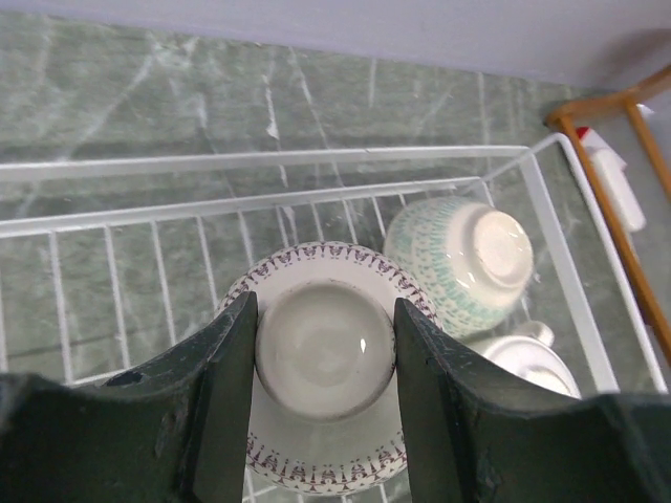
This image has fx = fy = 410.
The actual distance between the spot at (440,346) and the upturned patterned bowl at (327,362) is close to 2.1 in.
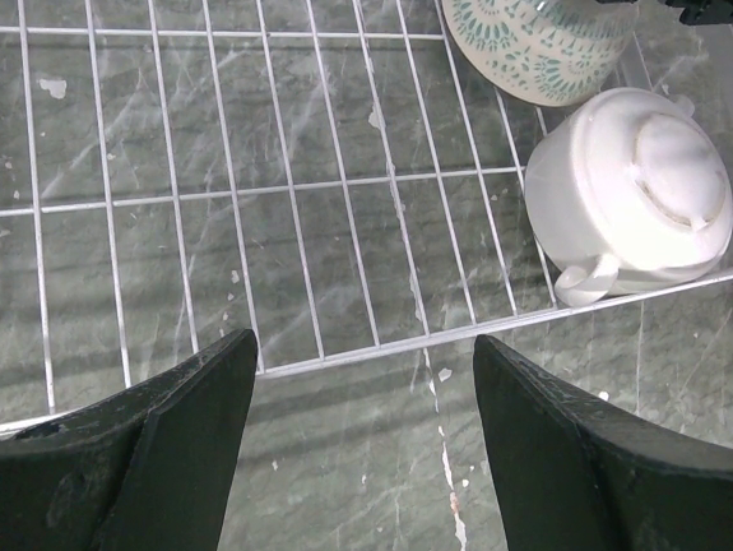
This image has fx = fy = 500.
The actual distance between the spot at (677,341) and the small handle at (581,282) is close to 6.3 in.
